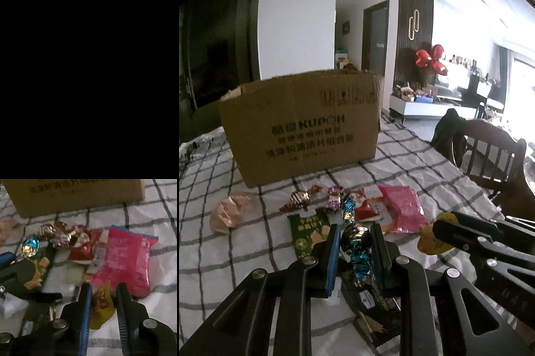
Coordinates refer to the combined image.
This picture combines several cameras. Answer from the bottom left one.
Looking at this photo, what's the depth of the point at (33, 326), in cm? Number only.
17.0
Looking at this photo, what's the depth of the yellow snack packet located at (101, 304), in cm? Number only.
11.4
Looking at this photo, what's the depth of the point at (32, 281), in cm? Number only.
20.8
Looking at this photo, what's the depth of the pink packet located at (125, 262), in cm? Number only.
17.2
Looking at this photo, what's the depth of the point at (56, 244), in cm? Number only.
23.2
Looking at this photo, what's the depth of the point at (87, 314), in cm? Number only.
8.7
I'd like the distance from the camera to the point at (93, 206). Answer in cm. Number only.
28.3
